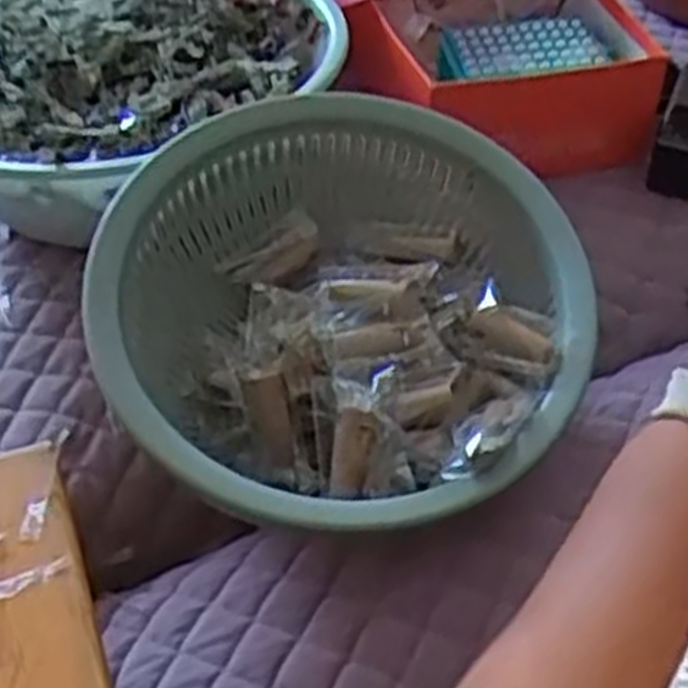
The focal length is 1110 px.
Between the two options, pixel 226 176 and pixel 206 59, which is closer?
pixel 226 176

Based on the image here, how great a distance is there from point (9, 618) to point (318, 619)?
17.3 cm

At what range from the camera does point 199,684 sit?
1.949 feet

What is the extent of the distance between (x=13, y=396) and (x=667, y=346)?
16.95 inches

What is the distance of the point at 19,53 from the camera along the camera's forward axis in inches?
31.48

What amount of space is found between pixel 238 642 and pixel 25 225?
0.330 metres

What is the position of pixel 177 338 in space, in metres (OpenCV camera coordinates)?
(-0.100, -0.003, 0.681)

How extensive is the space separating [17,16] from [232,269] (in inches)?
11.10

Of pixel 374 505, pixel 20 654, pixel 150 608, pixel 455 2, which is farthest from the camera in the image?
pixel 455 2

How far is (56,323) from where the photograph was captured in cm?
76.0

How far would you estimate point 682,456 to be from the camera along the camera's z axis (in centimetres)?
37.8

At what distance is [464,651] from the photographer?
1.896 feet

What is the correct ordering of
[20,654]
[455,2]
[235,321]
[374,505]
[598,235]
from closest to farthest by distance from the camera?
[20,654], [374,505], [235,321], [598,235], [455,2]

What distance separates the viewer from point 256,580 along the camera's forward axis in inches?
24.92

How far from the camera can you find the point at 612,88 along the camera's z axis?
79.4 cm

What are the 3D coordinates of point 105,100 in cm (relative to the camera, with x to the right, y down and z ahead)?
(-16.9, -17.4, 79.5)

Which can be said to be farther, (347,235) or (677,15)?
(677,15)

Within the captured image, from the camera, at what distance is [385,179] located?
2.342 ft

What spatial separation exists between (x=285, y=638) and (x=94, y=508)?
14.6cm

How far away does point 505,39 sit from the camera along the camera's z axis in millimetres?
849

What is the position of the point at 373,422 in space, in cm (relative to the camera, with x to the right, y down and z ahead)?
(1.6, 4.1, 59.0)

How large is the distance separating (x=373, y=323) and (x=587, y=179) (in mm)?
285
